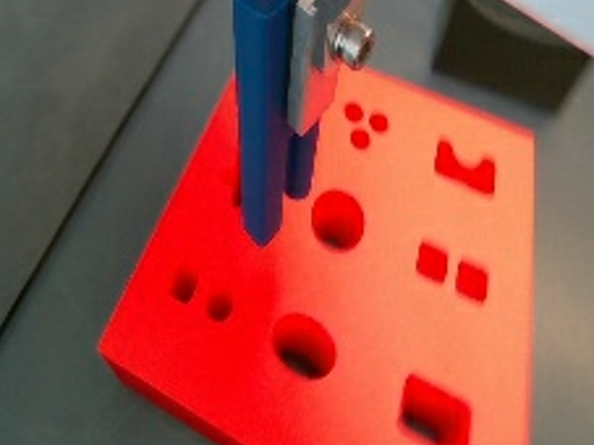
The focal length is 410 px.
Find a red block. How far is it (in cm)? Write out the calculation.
Position in the image: (380, 344)
Endpoints: (133, 282), (530, 289)
Size in the image = √((530 − 133)² + (289 − 282)²) = 397 px
Actual size ≈ 24.5 cm
Depth = focal length × actual size / size in the image = 410 × 24.5 / 397 = 25.3 cm
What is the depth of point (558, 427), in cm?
26.1
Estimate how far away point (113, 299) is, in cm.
29.8
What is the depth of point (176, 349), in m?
0.234
